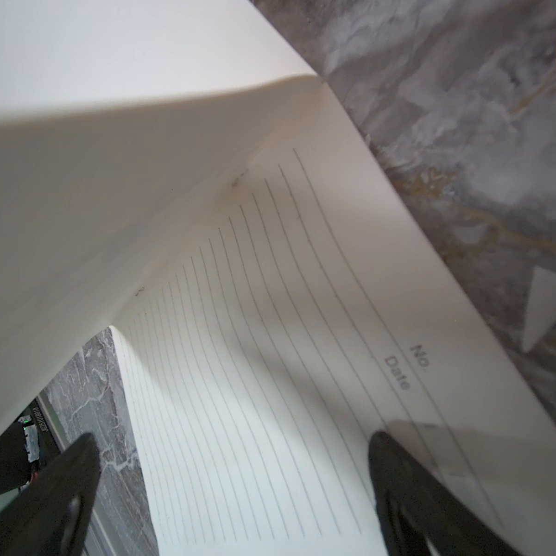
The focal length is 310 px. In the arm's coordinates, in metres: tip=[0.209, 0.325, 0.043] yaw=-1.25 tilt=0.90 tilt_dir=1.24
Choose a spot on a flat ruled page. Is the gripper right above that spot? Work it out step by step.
Flat ruled page: at (268, 360)
Spot straight below the gripper: (300, 419)
Gap right in the image ~ -0.016 m
Gap up in the image ~ 0.019 m
Image right, in the arm's axes = (cos(yaw), sin(yaw)) = (cos(-1.25), sin(-1.25)) = (0.315, -0.949)
Image up, in the arm's axes = (-sin(yaw), cos(yaw)) = (0.949, 0.315)
Move = gap right * image right + gap up * image up = -0.016 * (0.315, -0.949) + 0.019 * (0.949, 0.315) = (0.013, 0.021) m
Target = tip + move = (0.209, 0.325) + (0.013, 0.021) = (0.222, 0.346) m
Distance to move = sqrt(0.013**2 + 0.021**2) = 0.025 m
Lined up (within 0.02 m)? 0.025 >= 0.02, so no
